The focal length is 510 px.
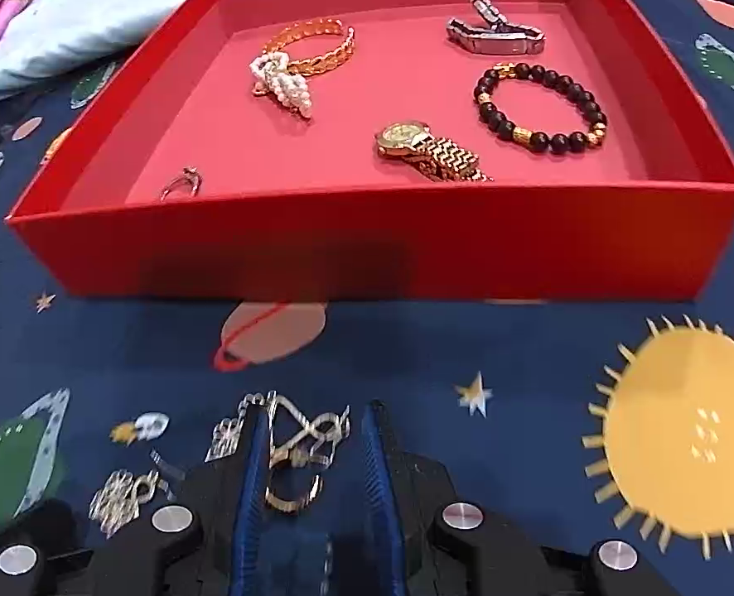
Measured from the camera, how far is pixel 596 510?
0.386 feet

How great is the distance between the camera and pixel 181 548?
0.07 metres

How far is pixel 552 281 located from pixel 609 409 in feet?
0.14

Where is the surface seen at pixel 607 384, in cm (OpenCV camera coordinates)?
(7.0, 2.5, 13.6)

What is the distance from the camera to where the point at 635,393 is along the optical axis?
0.435 feet

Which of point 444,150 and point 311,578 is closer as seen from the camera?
point 311,578

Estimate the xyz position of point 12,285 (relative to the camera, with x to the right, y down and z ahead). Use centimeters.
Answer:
(-17.4, -0.6, 21.0)

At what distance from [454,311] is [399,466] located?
74 millimetres

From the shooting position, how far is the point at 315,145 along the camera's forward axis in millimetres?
224

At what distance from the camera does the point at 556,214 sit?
4.85 inches

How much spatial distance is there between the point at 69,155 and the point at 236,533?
0.18 meters

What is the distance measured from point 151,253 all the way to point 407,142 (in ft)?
0.35

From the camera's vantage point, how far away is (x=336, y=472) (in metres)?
0.14

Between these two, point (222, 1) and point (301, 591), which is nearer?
point (301, 591)

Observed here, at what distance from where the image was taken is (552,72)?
0.22 metres

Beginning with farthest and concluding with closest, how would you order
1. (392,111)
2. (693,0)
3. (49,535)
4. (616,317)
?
(693,0) > (392,111) > (616,317) > (49,535)

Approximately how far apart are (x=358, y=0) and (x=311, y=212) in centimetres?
23.5

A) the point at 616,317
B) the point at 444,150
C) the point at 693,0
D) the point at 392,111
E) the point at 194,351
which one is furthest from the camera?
the point at 693,0

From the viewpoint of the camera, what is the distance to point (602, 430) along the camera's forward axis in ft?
0.42

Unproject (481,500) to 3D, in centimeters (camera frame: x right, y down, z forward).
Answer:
(3.1, 5.3, 12.5)

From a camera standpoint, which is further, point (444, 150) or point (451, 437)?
point (444, 150)

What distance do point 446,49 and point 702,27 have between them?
0.18 meters

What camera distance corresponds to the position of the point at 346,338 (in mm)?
161
